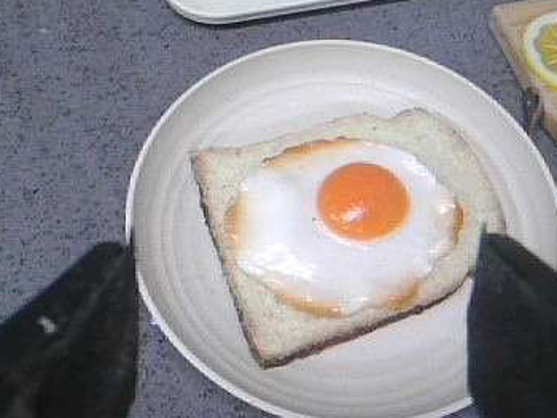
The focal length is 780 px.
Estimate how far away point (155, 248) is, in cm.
35.1
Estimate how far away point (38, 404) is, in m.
0.077
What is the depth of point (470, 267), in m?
0.347
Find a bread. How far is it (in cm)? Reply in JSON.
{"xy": [284, 332], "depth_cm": 32.5}
